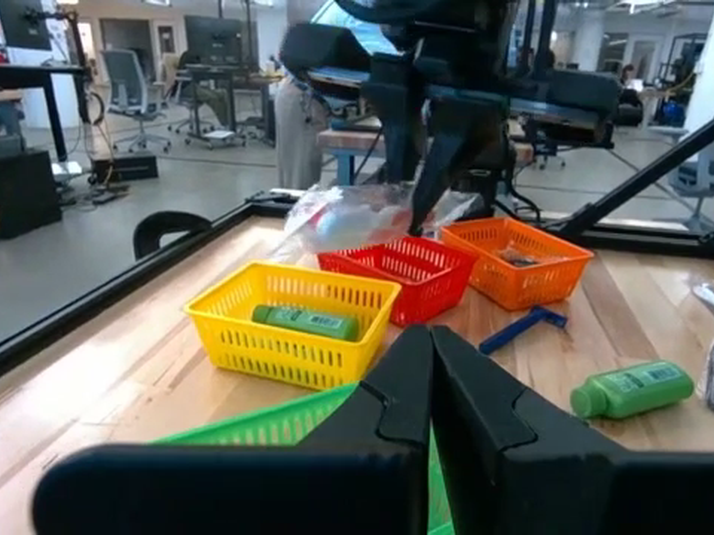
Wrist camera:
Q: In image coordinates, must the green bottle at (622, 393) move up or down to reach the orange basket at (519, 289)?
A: Up
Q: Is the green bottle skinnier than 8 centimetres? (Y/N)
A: Y
